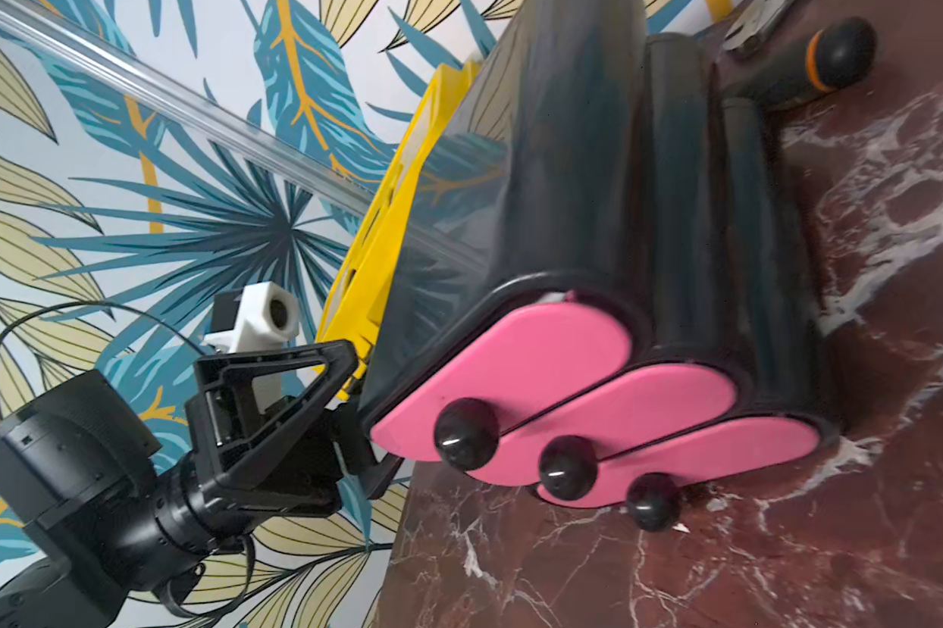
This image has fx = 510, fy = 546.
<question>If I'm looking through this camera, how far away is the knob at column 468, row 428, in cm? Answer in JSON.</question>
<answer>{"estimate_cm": 21.7}</answer>
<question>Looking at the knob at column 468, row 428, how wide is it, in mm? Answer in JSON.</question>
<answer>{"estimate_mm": 28}</answer>
